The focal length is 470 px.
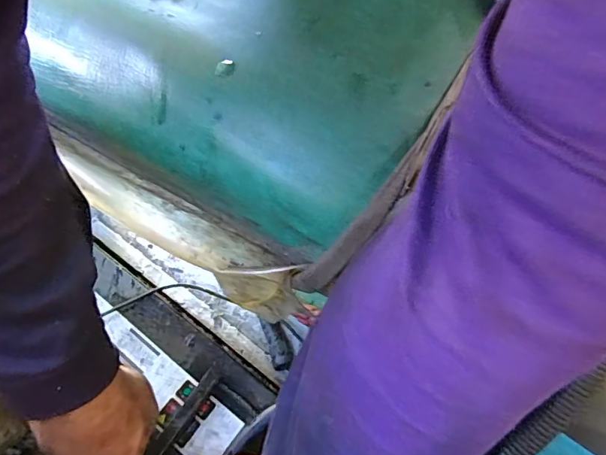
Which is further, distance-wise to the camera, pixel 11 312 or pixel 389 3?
pixel 389 3

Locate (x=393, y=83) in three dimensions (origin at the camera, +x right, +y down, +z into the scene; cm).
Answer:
(5.4, -8.5, 26.9)

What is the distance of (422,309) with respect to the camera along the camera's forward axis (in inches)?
7.06

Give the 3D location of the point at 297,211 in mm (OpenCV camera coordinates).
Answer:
(-3, -9, 264)

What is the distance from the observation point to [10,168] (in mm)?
226

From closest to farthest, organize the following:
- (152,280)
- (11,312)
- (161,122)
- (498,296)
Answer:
(498,296) < (11,312) < (161,122) < (152,280)

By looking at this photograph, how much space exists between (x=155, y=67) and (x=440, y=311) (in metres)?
0.226

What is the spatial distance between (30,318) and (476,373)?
0.739 ft

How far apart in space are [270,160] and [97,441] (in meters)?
0.235

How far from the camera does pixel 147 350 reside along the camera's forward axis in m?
0.485

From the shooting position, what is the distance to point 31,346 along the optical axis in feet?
0.852

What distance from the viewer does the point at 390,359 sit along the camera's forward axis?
192 mm

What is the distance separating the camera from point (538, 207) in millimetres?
143

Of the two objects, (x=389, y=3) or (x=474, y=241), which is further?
(x=389, y=3)

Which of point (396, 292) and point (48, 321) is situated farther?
point (48, 321)

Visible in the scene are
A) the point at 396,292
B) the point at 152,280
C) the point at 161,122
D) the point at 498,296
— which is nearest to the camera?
the point at 498,296

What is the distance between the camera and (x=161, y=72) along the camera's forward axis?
0.286 metres

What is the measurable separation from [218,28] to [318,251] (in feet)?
0.528

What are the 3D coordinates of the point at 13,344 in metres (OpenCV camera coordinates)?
(-0.157, 0.063, 0.256)

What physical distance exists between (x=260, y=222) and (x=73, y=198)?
0.116 m

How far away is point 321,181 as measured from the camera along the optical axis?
10.19 inches

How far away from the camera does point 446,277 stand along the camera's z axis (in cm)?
17.1

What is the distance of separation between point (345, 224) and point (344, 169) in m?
0.030
